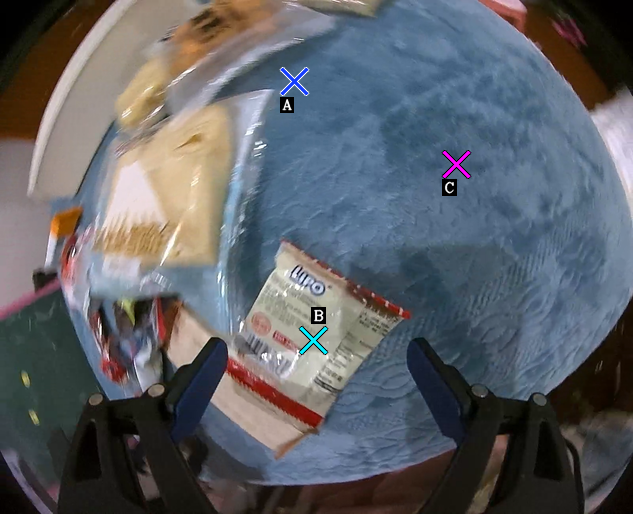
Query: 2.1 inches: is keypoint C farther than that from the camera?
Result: Yes.
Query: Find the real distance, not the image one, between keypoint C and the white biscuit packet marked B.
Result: 4.3 inches.
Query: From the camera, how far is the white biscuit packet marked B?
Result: 4.6 inches.
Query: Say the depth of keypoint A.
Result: 4.0 inches.
